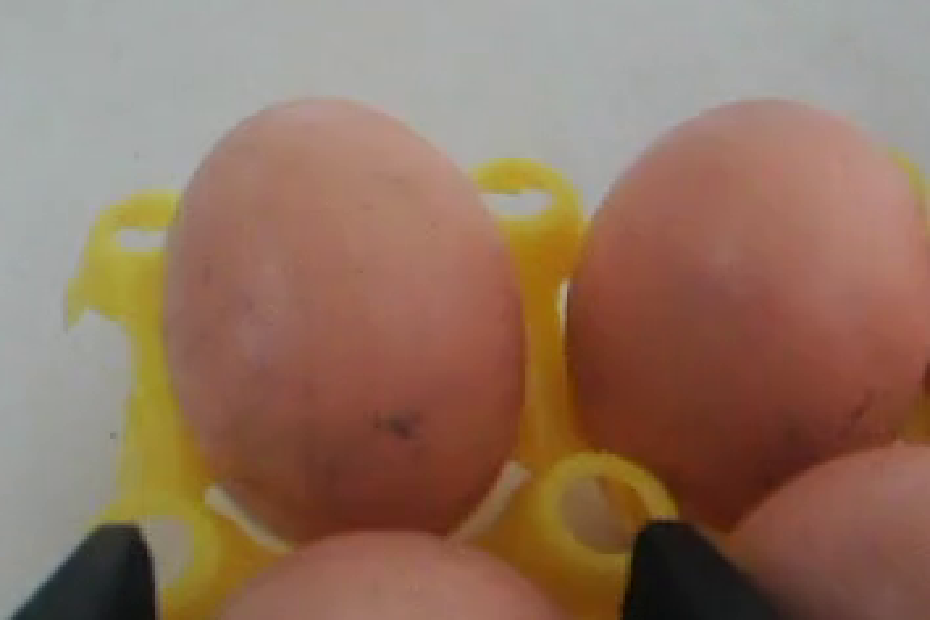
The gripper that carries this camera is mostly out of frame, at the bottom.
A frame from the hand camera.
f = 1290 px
How far forward, along the gripper's axis, is the tray at (137, 258) from the tips of the jaws (cm)?

6.0 centimetres or so.

In the wrist camera image, what side-to-side and up-down translation aligns the tool tip with the tray at (137, 258) (cm)?

Correction is 3.3 centimetres left and 1.4 centimetres up.

